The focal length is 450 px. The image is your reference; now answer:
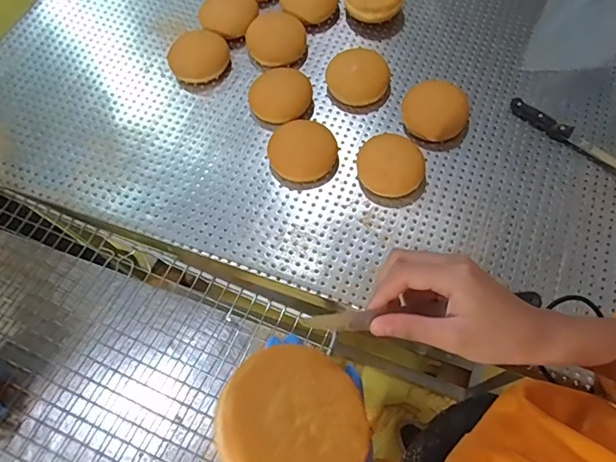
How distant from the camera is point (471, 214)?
2.012 feet

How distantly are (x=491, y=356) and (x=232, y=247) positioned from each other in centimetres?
41.1

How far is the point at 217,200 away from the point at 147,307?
172mm

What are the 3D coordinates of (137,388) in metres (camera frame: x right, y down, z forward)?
(-0.199, 0.187, 0.561)

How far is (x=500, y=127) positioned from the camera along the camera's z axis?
67.3 centimetres

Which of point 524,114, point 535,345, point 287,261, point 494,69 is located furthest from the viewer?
point 494,69

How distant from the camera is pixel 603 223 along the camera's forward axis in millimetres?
575

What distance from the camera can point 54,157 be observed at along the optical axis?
0.73 meters

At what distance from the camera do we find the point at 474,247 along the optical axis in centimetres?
58.9

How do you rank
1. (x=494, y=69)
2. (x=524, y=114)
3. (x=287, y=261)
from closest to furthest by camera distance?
(x=287, y=261)
(x=524, y=114)
(x=494, y=69)

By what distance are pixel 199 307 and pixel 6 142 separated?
16.87 inches

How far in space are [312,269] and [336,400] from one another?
1.014 ft

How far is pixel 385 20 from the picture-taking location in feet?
2.55

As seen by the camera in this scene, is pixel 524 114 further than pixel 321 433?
Yes

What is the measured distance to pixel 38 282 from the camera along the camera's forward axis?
2.077 feet

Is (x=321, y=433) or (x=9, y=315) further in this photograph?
(x=9, y=315)

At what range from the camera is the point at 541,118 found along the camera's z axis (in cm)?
65.3

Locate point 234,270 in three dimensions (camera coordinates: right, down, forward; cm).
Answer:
(-9.3, 5.2, 60.7)

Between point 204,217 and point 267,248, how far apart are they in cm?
10.5

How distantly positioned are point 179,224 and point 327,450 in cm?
44.6

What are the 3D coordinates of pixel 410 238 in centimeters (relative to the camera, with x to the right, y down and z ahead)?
(14.3, 1.0, 60.8)

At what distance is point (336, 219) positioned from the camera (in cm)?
63.2

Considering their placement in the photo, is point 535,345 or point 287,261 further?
point 287,261
